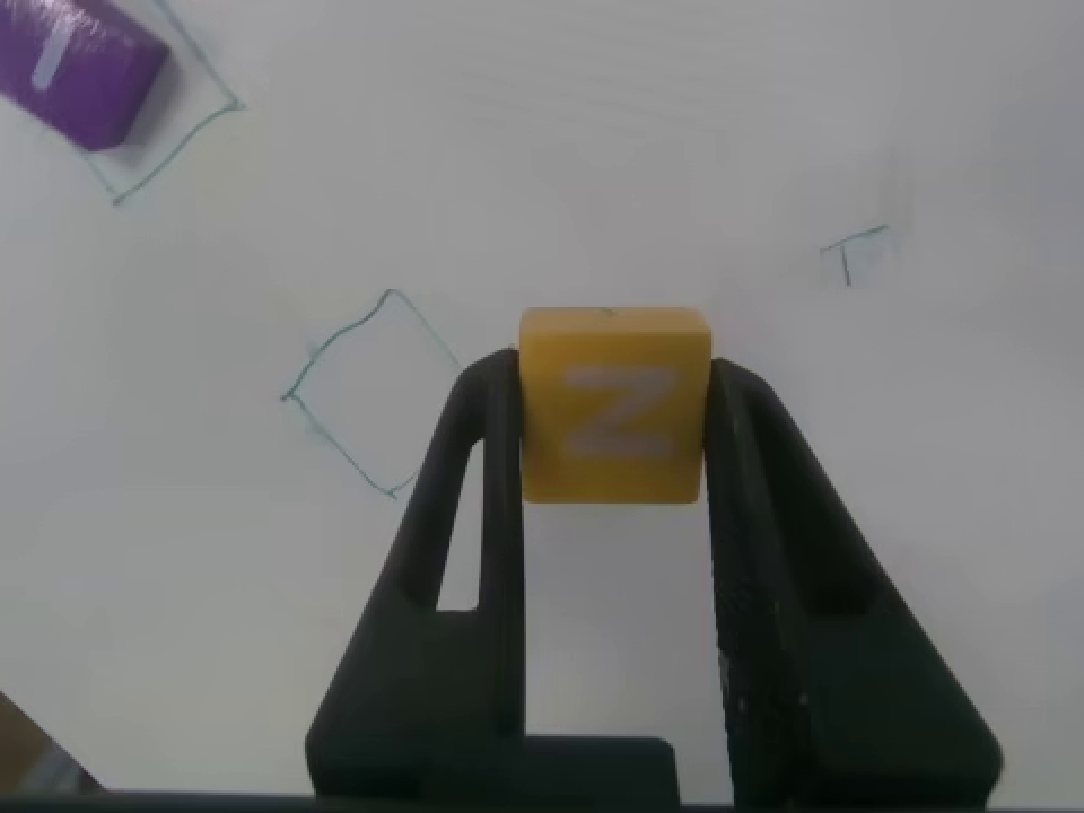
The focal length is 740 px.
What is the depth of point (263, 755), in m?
0.286
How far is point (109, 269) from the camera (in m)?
0.201
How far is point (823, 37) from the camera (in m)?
0.178
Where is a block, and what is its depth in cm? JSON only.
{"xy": [610, 360], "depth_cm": 11.5}
